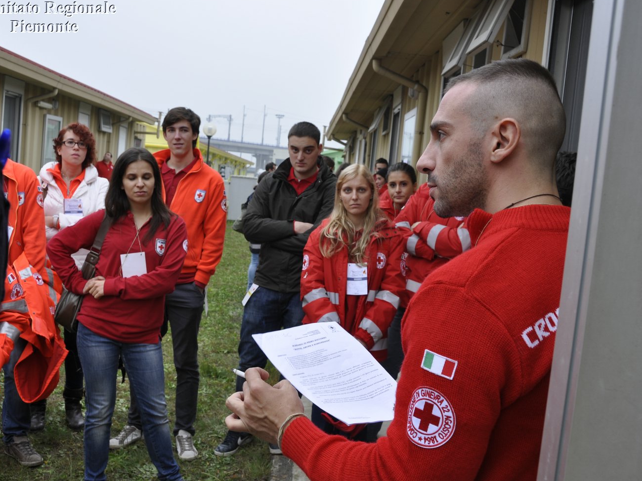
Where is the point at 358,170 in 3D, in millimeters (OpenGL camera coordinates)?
(260, 485, -4062)

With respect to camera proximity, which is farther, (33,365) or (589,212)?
(33,365)

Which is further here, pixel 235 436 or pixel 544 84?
pixel 235 436

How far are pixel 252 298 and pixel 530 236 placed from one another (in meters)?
3.22

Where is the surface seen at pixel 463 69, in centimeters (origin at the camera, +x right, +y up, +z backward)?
(153, 184, -633)

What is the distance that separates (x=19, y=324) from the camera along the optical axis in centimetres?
332

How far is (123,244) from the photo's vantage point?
354 centimetres

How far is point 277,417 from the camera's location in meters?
1.57

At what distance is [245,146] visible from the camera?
50.2 meters

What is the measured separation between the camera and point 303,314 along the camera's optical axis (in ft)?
14.0

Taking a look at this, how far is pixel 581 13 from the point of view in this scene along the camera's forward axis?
160 inches

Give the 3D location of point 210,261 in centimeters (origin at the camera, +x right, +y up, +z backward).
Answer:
(-84, -16, -443)

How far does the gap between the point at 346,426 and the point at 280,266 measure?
164cm

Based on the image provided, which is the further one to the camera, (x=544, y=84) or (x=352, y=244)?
(x=352, y=244)

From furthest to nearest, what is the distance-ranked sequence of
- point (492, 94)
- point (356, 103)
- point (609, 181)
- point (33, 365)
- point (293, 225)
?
point (356, 103), point (293, 225), point (33, 365), point (492, 94), point (609, 181)

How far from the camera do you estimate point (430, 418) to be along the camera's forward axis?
4.06 feet

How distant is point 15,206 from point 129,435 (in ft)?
6.20

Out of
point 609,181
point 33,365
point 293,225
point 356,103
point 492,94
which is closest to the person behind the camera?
point 609,181

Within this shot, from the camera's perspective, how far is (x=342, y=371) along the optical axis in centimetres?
179

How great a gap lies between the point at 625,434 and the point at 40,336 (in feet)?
10.9

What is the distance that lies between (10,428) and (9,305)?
1.31 m

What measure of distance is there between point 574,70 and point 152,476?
4041 millimetres

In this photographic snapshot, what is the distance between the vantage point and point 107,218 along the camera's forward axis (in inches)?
142
